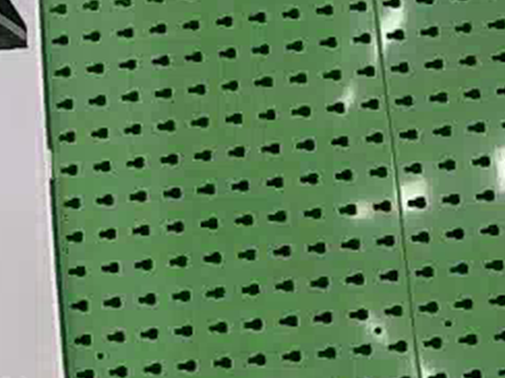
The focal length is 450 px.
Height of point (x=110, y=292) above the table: 0 mm
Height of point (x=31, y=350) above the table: 91 mm
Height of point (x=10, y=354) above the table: 133 mm
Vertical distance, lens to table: 654 mm
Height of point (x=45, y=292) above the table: 48 mm
